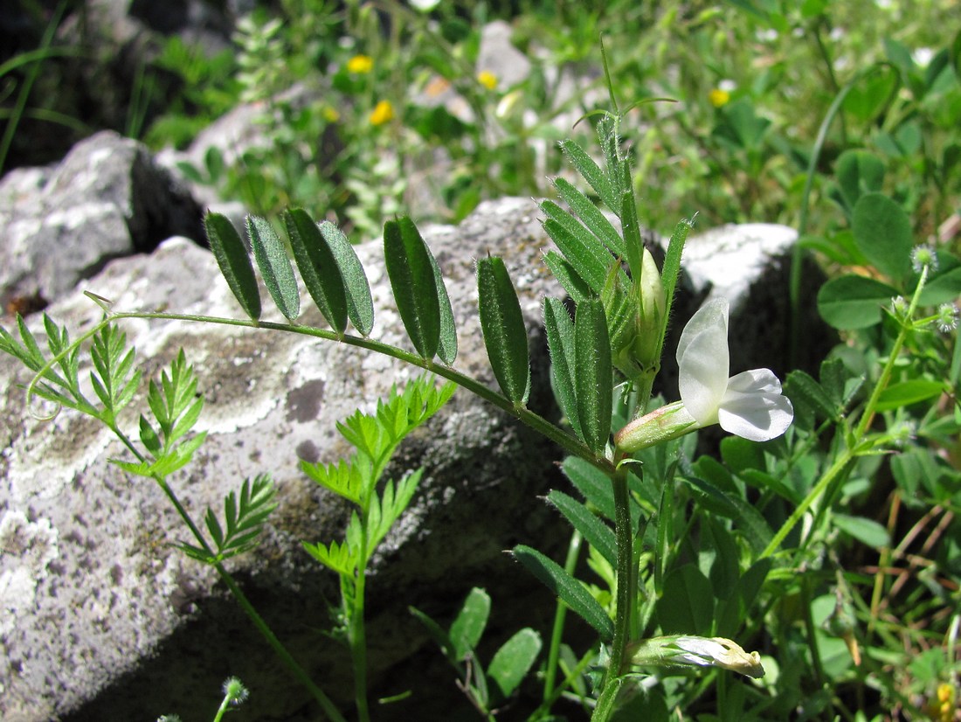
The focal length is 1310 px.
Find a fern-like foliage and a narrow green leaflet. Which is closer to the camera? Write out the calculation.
Fern-like foliage: pixel (370, 472), depth ≈ 22.0 cm
Narrow green leaflet: pixel (593, 374), depth ≈ 17.5 cm
Depths: 17.5 < 22.0
Closer to the camera: narrow green leaflet
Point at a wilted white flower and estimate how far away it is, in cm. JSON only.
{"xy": [697, 654], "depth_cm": 18.1}
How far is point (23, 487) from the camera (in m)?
0.265
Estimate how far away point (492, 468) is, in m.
0.254
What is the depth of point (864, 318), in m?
0.272
